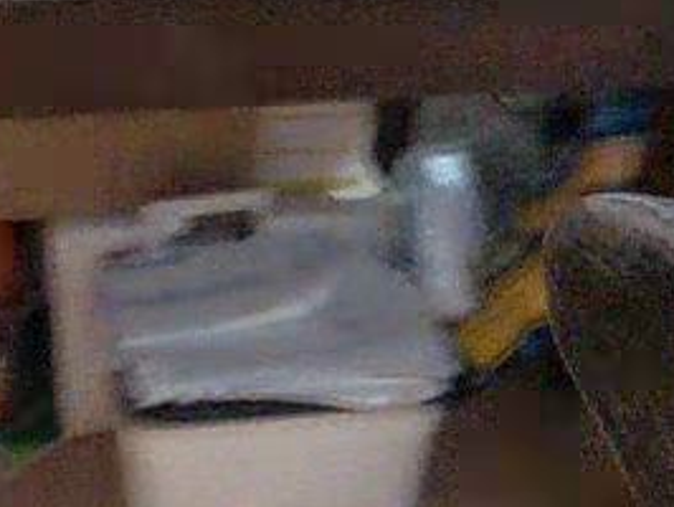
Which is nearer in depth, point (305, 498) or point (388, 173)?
point (305, 498)
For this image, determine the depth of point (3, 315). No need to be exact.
~1137 mm
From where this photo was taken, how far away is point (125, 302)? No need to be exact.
~1016 mm
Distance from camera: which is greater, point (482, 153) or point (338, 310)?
point (482, 153)
